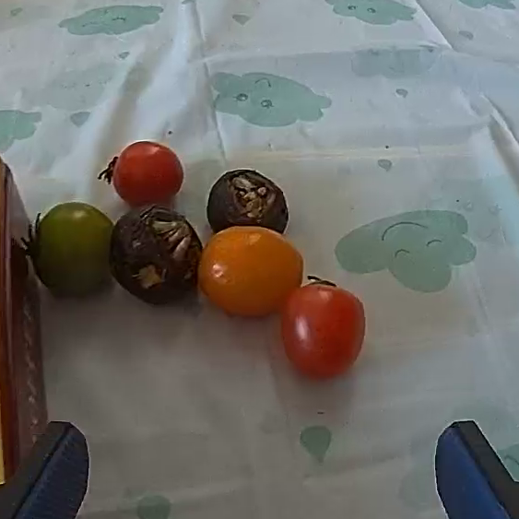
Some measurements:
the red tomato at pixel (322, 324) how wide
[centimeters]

3.0

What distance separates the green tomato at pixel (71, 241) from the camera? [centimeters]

20.9

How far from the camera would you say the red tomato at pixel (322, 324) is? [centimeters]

19.7

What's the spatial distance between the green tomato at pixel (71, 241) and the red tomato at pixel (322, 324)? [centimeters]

10.0

